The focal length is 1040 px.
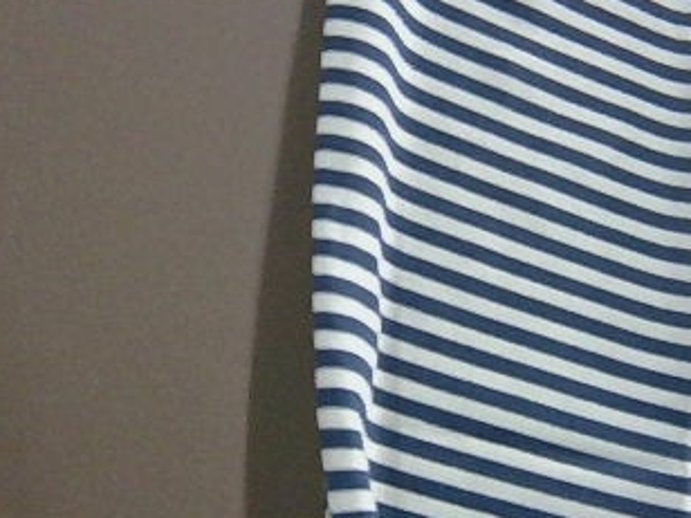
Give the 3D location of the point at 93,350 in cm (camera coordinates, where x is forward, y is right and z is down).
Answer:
(17.3, -4.2, 1.5)

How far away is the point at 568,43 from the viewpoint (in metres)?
0.222

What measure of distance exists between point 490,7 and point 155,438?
0.111m

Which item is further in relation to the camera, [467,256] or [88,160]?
[467,256]

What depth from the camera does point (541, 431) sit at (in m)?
0.199

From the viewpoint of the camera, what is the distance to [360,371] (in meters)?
0.184

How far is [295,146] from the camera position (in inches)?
7.56

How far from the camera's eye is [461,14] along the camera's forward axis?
0.214m

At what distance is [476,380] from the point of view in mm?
196

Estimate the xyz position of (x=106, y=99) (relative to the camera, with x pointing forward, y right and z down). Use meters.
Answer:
(0.183, -0.042, -0.028)

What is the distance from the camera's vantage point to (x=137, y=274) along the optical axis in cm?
17.8

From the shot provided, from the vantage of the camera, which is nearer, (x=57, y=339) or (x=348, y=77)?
(x=57, y=339)

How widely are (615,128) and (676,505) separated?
0.078 m

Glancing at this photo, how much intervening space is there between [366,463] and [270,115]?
6.5 centimetres

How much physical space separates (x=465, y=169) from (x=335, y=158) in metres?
0.029

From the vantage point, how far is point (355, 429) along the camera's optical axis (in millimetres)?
178

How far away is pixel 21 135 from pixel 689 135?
0.456ft

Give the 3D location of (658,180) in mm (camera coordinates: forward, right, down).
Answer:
(222, 66, -17)

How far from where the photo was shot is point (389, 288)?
194mm

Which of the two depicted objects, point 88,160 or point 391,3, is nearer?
point 88,160
